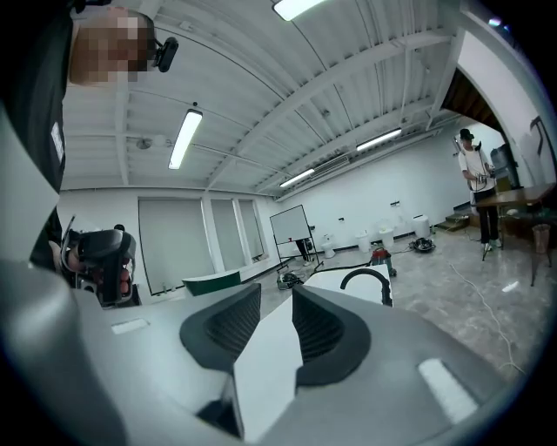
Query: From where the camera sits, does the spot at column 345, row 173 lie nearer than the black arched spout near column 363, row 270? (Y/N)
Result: N
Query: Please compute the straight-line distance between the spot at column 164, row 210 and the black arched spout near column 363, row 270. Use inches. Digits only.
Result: 156.8
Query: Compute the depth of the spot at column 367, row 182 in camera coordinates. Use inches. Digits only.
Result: 150.4
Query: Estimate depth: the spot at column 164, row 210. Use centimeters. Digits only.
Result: 278.5
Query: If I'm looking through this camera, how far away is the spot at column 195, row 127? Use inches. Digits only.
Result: 52.5
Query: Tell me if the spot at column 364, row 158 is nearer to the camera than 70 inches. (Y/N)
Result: N
